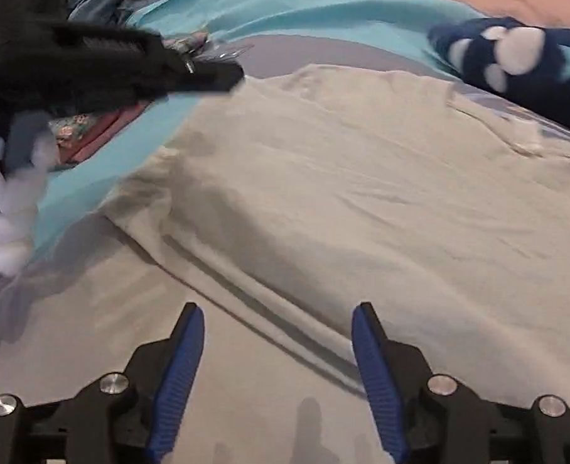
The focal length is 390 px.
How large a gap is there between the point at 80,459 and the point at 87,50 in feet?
0.480

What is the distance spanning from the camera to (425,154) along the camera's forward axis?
23.5 centimetres

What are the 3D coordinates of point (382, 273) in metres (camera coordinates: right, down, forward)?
(0.048, 0.020, 0.184)

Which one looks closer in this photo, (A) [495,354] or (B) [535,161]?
(A) [495,354]

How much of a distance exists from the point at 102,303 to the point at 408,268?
16.0cm

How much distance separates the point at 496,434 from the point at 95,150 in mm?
478

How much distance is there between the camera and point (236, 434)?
141 millimetres

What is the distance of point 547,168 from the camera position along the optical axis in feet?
0.707

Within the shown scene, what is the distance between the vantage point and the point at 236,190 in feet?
0.760

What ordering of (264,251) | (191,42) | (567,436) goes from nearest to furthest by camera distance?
(567,436) → (264,251) → (191,42)

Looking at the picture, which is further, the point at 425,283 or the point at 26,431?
the point at 425,283

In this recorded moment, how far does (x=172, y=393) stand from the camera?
0.085 meters

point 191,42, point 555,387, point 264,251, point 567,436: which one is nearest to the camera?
point 567,436

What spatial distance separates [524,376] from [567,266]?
0.072 meters

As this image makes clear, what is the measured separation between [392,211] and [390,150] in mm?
53

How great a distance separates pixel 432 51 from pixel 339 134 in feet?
0.921

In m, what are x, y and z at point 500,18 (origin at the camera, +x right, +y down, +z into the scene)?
(0.259, -0.249, 0.356)

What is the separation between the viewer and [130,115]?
0.467 meters

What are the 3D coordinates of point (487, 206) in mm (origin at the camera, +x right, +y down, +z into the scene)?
(118, -14, 203)

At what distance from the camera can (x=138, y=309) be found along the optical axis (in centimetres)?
18.5

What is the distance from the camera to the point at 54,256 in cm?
21.4

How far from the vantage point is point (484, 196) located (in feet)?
0.683
